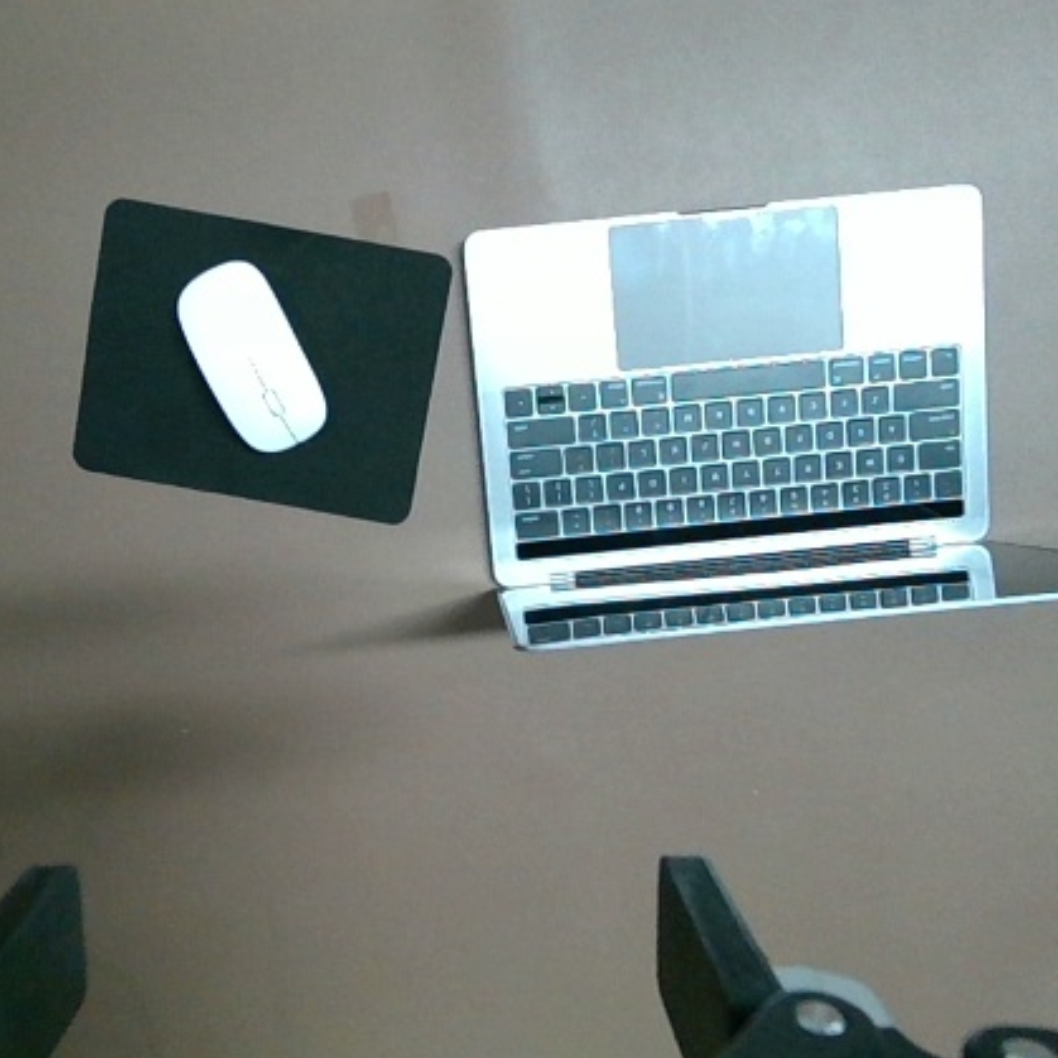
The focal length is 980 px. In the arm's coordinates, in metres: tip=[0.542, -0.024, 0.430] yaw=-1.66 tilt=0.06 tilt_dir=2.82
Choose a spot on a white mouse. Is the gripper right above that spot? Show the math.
White mouse: pixel (236, 326)
Going straight down, the gripper lands at: (430, 512)
Gap right in the image ~ -0.108 m
Gap up in the image ~ 0.112 m
Image right, in the arm's axes = (cos(yaw), sin(yaw)) = (cos(-1.66), sin(-1.66)) = (-0.089, -0.996)
Image up, in the arm's axes = (-sin(yaw), cos(yaw)) = (0.996, -0.089)
Move = gap right * image right + gap up * image up = -0.108 * (-0.089, -0.996) + 0.112 * (0.996, -0.089) = (0.121, 0.098) m
Goal = tip + move = (0.542, -0.024) + (0.121, 0.098) = (0.663, 0.074) m
Length of the move = sqrt(0.121**2 + 0.098**2) = 0.156 m
Lined up (within 0.02 m)? 0.156 >= 0.02, so no
